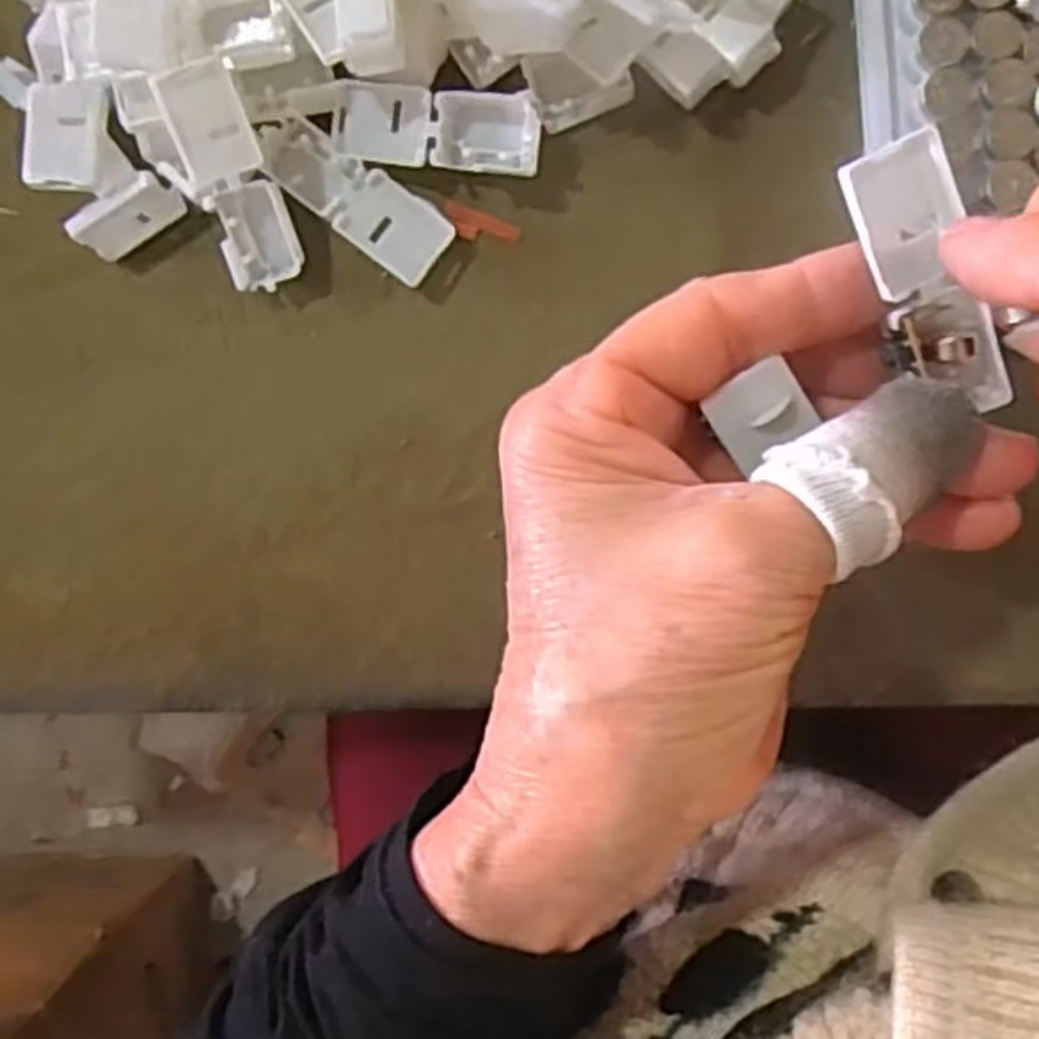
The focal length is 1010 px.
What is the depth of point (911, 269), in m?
0.19
